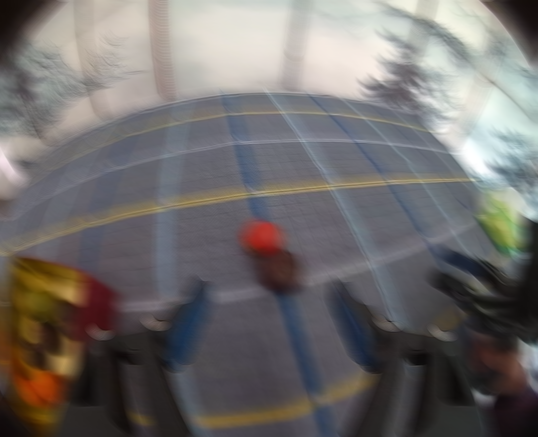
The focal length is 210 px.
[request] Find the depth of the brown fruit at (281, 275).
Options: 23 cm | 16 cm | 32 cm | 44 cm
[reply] 16 cm
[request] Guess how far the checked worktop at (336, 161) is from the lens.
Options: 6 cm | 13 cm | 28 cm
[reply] 28 cm
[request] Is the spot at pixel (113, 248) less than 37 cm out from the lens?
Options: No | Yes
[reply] Yes
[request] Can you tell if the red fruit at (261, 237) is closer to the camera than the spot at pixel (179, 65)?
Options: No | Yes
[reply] Yes
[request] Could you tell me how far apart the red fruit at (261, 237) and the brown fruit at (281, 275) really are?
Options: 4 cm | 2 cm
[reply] 4 cm
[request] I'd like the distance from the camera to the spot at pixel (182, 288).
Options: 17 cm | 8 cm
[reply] 17 cm
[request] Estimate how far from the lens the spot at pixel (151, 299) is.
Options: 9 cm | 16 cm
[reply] 16 cm
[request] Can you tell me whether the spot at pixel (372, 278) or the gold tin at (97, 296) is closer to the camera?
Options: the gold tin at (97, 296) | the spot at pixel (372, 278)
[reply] the gold tin at (97, 296)
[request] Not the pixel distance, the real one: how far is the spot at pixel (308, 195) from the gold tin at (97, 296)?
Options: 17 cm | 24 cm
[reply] 24 cm
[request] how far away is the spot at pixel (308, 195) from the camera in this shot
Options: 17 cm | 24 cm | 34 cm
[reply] 24 cm
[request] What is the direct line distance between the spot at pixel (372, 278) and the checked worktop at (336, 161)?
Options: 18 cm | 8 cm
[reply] 18 cm
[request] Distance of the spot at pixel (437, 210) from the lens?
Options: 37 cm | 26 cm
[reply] 26 cm
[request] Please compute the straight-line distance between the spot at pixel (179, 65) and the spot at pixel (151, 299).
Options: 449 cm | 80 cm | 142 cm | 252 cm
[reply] 80 cm
